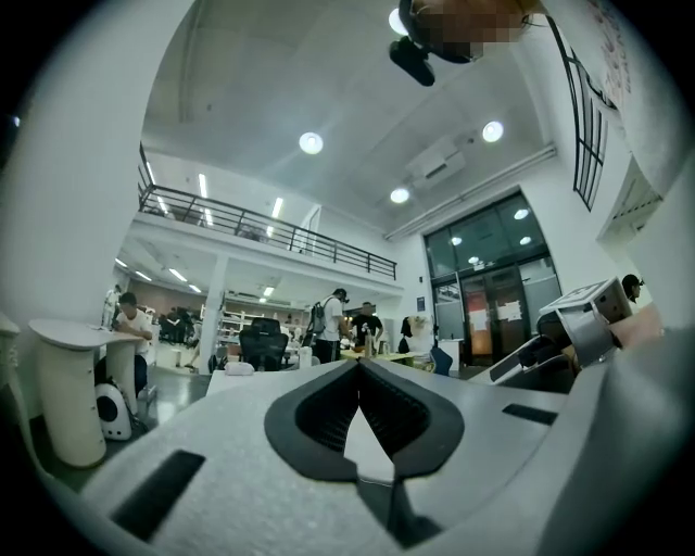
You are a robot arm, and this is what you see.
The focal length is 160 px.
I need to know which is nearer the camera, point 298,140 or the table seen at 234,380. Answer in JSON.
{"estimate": "table seen at 234,380"}
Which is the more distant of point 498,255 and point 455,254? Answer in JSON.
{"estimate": "point 455,254"}
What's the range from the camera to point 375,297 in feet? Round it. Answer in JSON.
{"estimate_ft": 21}
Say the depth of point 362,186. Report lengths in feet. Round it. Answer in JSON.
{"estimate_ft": 17}
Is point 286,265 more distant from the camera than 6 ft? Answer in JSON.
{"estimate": true}
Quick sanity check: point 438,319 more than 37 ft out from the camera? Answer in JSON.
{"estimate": false}
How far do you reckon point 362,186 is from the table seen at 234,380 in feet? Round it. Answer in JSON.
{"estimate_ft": 19}
